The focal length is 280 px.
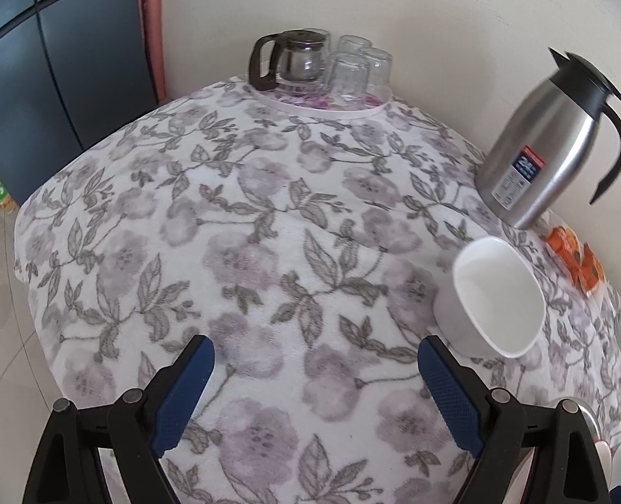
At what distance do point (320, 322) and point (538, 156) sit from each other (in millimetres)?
329

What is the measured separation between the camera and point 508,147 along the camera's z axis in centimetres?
28.1

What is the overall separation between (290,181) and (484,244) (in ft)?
0.727

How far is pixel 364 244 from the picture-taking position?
0.277 m

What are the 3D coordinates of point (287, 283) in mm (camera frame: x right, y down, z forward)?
(-21, 28, 249)

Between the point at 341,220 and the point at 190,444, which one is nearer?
the point at 190,444

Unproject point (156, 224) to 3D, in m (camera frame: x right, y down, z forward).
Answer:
(-0.166, -0.031, 0.268)

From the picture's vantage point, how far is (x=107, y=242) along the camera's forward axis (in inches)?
9.81

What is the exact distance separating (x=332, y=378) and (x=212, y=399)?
9.9 cm

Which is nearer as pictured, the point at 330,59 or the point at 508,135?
the point at 508,135

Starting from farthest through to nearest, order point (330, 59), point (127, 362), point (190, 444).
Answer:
point (330, 59) > point (127, 362) > point (190, 444)

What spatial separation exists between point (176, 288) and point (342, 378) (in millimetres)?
166

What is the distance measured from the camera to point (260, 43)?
0.344 m

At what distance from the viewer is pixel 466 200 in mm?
341

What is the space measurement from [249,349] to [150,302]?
0.340 ft

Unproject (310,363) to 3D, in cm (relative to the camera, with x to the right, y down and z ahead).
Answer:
(0.0, 9.0, 21.4)

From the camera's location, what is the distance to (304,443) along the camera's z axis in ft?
0.584

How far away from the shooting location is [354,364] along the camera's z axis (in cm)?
21.6

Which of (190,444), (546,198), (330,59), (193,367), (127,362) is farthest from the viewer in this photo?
(330,59)

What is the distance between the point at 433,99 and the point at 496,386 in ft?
1.665

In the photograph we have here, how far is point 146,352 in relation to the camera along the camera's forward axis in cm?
19.9

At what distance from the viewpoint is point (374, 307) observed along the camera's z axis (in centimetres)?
24.5

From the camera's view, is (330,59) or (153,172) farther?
(330,59)
